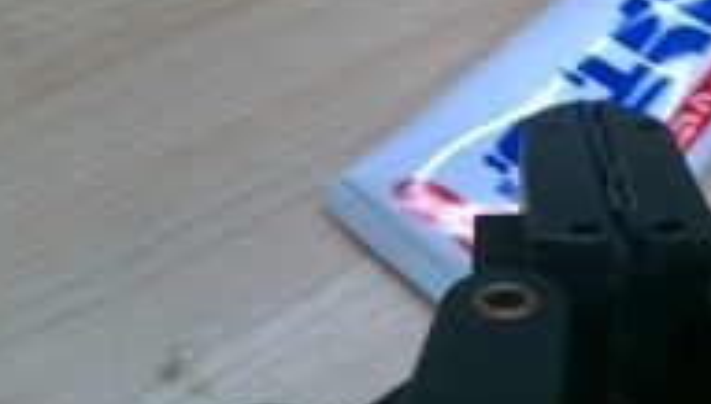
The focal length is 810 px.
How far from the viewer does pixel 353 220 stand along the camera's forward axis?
171mm

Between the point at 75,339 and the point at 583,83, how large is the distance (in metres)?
0.113

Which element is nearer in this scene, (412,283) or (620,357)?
(620,357)

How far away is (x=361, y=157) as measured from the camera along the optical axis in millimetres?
178

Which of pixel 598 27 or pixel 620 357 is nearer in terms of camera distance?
pixel 620 357

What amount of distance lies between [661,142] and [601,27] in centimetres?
9.6

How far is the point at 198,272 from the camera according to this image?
17.0cm

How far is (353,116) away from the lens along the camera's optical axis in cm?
18.2

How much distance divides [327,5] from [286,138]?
0.036 meters

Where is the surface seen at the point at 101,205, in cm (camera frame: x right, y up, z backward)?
(-5.0, 0.0, -17.5)

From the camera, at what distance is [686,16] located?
17.4cm

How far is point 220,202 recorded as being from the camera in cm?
17.5

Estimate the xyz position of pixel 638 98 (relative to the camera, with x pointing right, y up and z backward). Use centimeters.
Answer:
(6.2, 2.3, -16.8)

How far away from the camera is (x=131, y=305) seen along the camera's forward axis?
0.167 m

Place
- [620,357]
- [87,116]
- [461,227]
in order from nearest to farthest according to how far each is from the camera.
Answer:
[620,357]
[461,227]
[87,116]

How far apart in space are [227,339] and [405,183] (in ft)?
0.149

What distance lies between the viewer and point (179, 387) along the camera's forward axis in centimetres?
16.1

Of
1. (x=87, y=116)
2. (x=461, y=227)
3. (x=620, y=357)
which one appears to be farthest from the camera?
(x=87, y=116)

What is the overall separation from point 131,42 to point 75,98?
0.67 inches

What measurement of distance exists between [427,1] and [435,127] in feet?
0.130

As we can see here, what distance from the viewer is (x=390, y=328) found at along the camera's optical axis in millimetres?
165

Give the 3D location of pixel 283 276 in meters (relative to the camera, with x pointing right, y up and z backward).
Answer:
(-0.014, -0.014, -0.169)
